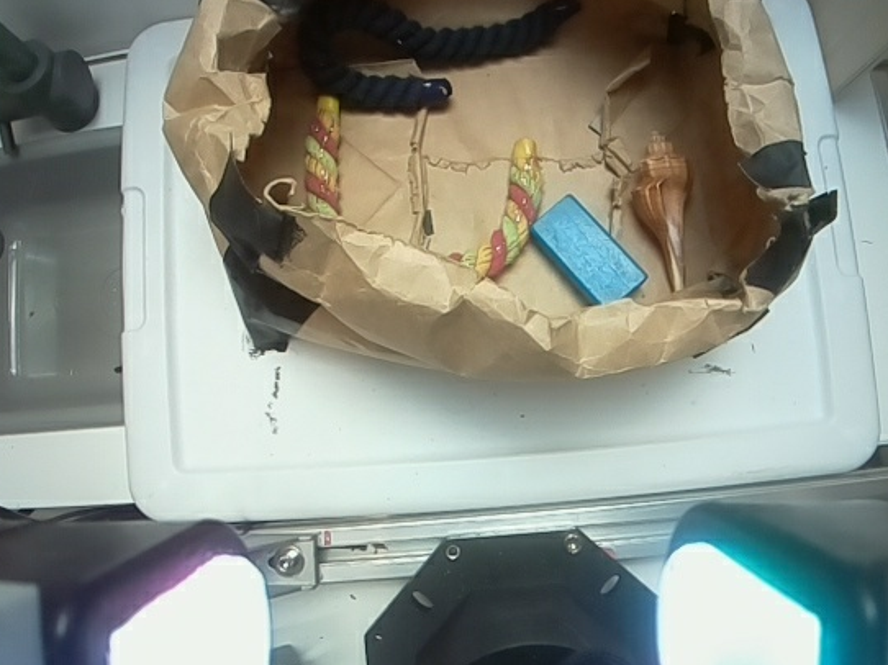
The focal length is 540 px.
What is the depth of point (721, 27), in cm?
19.9
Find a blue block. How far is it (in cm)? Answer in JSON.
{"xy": [588, 249], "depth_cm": 27.8}
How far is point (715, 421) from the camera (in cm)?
29.6
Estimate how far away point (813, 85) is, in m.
0.304
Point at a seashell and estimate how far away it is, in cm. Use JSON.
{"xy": [662, 200], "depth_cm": 27.5}
